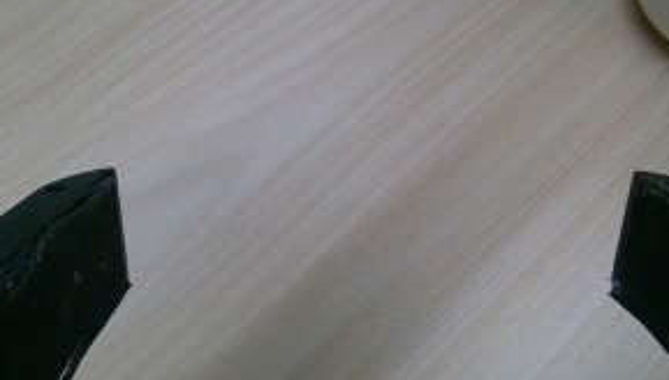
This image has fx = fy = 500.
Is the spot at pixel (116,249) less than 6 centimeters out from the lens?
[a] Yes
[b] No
[b] No
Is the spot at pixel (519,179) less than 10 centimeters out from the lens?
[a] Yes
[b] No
[b] No
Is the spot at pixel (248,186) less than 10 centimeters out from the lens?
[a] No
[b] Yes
[a] No
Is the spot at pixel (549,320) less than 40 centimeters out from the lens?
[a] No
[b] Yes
[b] Yes
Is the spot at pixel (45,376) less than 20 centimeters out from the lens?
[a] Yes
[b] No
[a] Yes
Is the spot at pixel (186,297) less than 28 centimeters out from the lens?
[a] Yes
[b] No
[a] Yes
